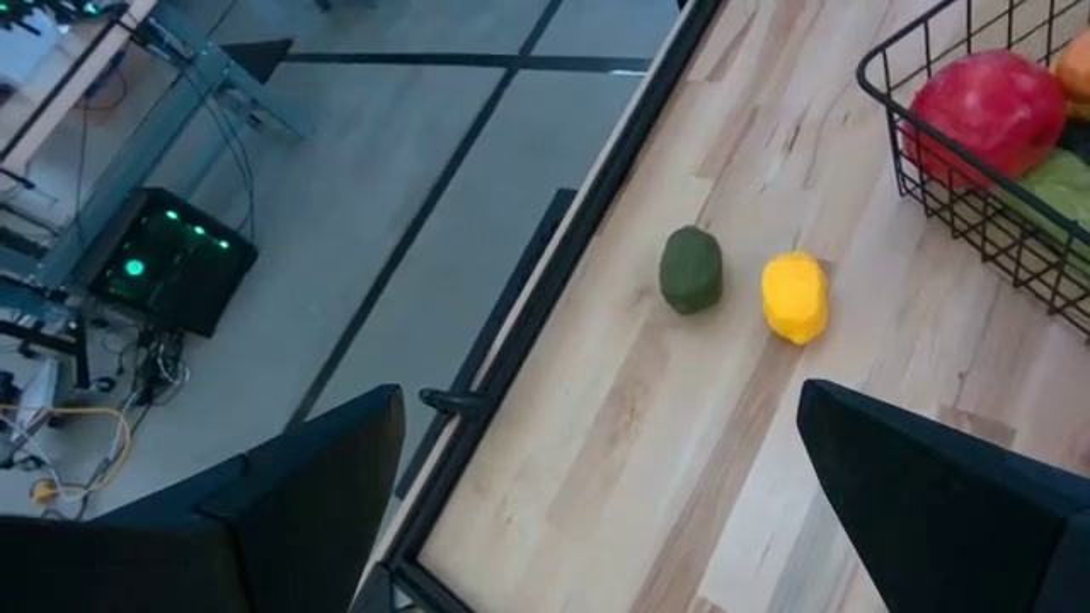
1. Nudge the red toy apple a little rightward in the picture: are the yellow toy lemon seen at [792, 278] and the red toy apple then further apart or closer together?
further apart
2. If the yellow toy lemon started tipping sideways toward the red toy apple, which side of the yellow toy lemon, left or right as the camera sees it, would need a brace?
right
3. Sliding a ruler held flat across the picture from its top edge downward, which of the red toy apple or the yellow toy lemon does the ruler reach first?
the red toy apple
